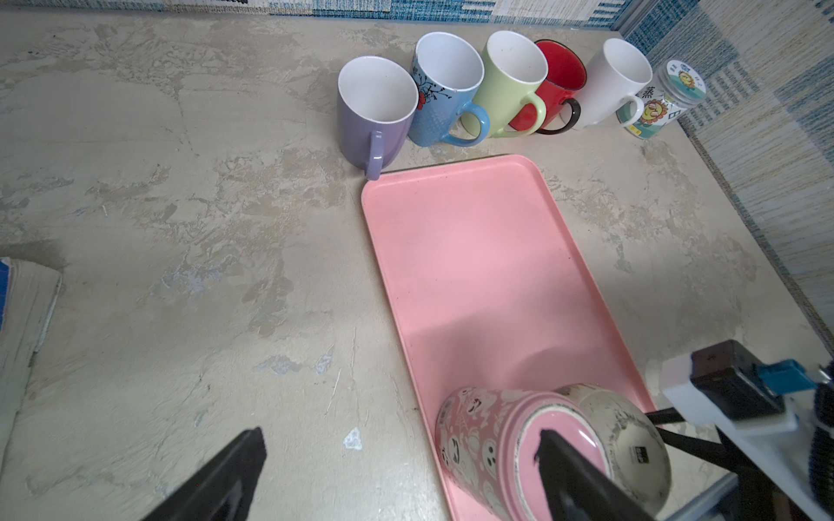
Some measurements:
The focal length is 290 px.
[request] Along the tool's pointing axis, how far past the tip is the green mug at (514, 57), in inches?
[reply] 15.3 inches
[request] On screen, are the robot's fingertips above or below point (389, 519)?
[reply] Above
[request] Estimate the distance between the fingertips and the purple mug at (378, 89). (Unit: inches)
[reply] 13.5 inches
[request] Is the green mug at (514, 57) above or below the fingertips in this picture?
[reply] Above
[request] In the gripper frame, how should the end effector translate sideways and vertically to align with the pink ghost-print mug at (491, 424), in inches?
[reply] Right by 2.6 inches, down by 4.1 inches
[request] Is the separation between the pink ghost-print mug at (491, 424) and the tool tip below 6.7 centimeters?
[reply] No
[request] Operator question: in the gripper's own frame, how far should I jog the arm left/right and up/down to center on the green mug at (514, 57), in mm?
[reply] Right by 157 millimeters, up by 130 millimeters
